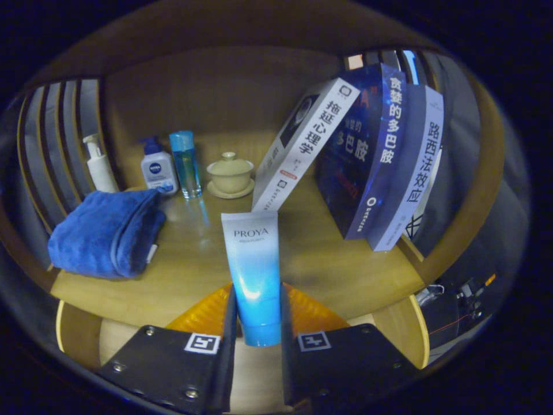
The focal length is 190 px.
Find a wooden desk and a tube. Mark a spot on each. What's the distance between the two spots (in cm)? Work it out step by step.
Wooden desk: at (324, 259), depth ≈ 21.2 cm
Tube: at (253, 271), depth ≈ 11.9 cm
Gap in the image plane ≈ 8.4 cm
Depth gap = 21.2 - 11.9 = 9.3 cm
Straight-line distance = √(gap in the image plane² + depth gap²) = √(8.4² + 9.3²) = 12.5 cm
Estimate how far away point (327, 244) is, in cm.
23.3
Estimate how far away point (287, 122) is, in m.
0.312
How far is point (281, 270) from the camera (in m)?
0.204
